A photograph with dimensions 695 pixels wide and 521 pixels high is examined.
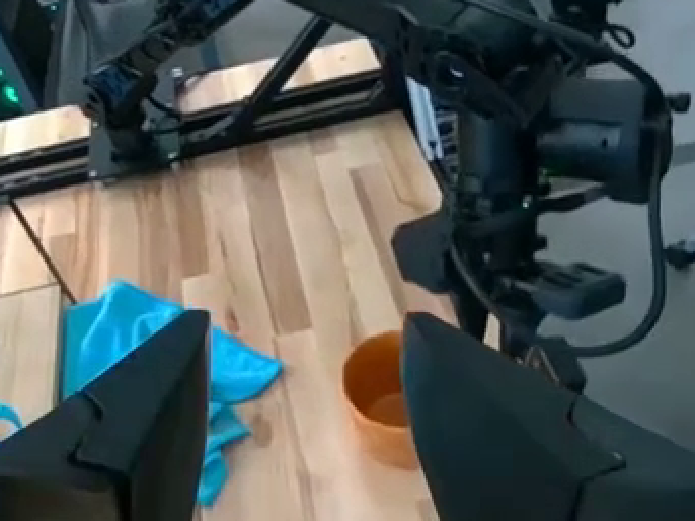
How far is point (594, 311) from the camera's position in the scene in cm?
47.7

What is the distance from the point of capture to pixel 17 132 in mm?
919

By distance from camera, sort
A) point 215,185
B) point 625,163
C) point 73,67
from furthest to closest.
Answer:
point 73,67
point 215,185
point 625,163

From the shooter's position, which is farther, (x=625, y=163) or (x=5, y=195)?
(x=5, y=195)

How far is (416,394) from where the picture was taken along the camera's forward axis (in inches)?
4.00

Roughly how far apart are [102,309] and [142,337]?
0.06 m

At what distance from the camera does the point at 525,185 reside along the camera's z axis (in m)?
0.47

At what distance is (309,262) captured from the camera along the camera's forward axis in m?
0.75

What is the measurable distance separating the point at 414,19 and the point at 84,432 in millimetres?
441

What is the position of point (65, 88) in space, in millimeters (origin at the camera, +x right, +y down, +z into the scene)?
(-1007, -616, 2215)

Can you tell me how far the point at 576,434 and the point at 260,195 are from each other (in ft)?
2.51

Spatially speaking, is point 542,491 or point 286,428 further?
point 286,428

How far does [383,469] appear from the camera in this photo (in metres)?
0.60

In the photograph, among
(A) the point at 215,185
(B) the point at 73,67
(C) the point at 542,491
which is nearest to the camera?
(C) the point at 542,491

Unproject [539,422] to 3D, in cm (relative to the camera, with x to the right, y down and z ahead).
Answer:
(2.0, 1.7, 7.3)

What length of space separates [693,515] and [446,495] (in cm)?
4.5

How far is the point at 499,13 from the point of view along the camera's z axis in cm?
43.6

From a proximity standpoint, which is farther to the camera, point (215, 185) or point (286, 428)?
point (215, 185)

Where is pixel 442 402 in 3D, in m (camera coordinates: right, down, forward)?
(0.013, 0.019, 0.092)

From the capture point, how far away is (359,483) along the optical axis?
59.2 cm

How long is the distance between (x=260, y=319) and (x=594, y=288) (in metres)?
0.35

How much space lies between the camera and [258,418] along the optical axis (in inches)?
24.86

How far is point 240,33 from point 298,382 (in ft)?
7.40
